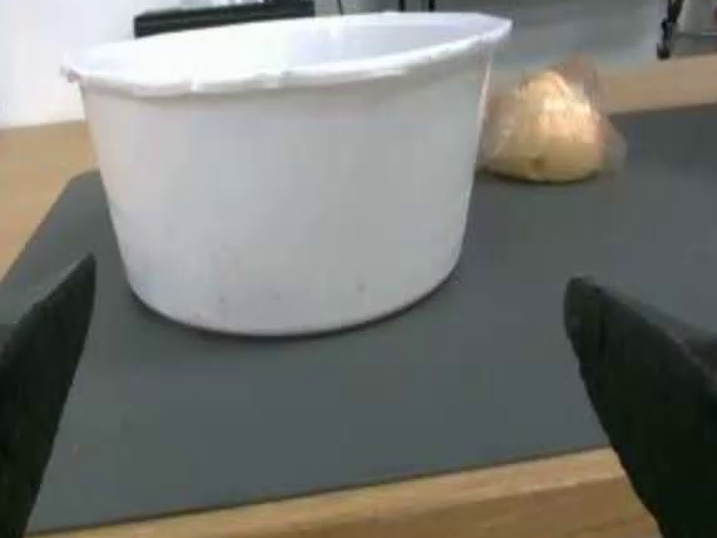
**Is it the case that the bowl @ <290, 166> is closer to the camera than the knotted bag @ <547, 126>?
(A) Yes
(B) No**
A

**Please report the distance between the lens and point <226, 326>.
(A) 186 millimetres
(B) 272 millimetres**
B

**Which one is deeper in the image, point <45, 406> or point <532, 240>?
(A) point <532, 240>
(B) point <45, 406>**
A

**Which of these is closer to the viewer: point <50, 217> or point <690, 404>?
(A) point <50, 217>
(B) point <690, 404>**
B

